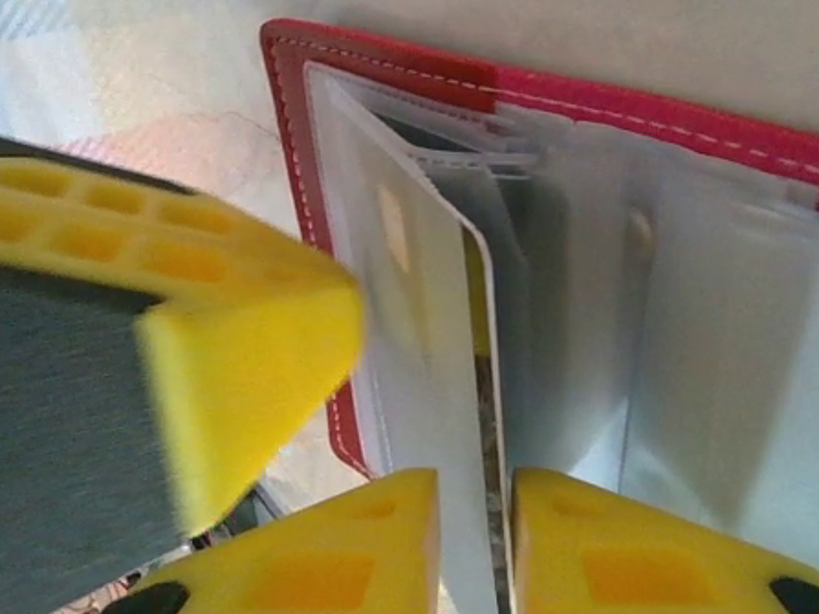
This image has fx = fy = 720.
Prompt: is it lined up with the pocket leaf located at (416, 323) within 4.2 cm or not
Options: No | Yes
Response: Yes

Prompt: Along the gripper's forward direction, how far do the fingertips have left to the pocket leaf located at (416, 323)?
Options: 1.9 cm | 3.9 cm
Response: 1.9 cm

